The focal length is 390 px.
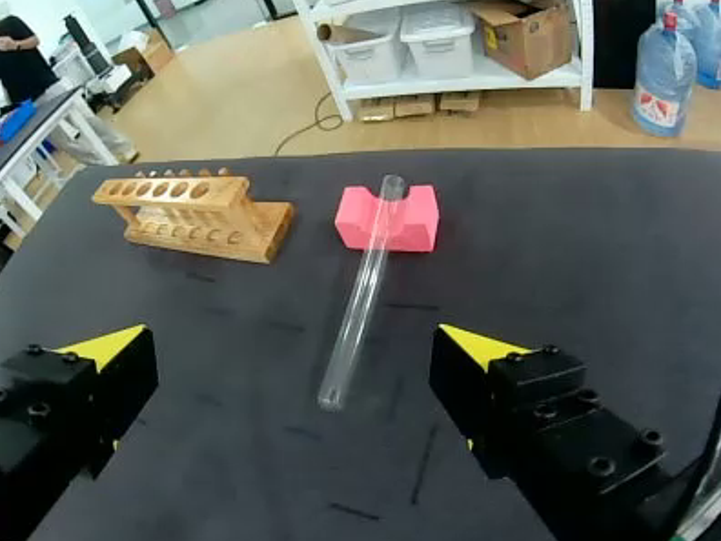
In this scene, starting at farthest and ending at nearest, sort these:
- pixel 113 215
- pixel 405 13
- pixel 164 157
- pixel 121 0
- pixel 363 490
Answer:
pixel 121 0
pixel 164 157
pixel 405 13
pixel 113 215
pixel 363 490

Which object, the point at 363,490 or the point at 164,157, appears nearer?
the point at 363,490

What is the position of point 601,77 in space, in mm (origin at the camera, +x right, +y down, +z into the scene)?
(1131, -780, 1325)

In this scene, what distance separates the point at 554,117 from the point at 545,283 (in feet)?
4.713

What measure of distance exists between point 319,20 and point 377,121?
0.547 metres

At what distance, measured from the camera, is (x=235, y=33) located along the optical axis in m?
3.171

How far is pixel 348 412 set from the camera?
26.9 centimetres

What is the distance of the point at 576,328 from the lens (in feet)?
0.831

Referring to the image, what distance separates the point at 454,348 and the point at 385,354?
189 mm

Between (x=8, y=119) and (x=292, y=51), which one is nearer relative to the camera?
(x=8, y=119)

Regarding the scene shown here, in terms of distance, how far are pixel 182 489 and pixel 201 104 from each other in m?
2.758

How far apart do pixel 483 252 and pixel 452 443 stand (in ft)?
0.509

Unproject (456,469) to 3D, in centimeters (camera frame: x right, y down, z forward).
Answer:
(6.7, 13.4, 22.8)

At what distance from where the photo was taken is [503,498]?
0.207 metres

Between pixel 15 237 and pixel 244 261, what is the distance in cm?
302.3

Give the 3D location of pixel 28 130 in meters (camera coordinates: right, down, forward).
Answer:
(-1.507, -0.571, 1.181)

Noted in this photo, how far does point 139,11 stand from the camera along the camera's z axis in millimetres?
3156

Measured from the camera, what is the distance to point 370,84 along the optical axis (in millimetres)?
1578

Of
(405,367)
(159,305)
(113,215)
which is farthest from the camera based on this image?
(113,215)

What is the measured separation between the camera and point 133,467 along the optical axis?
0.272m

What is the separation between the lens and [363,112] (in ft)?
5.652

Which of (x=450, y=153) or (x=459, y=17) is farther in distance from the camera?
(x=459, y=17)

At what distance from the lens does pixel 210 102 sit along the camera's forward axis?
2.393 m
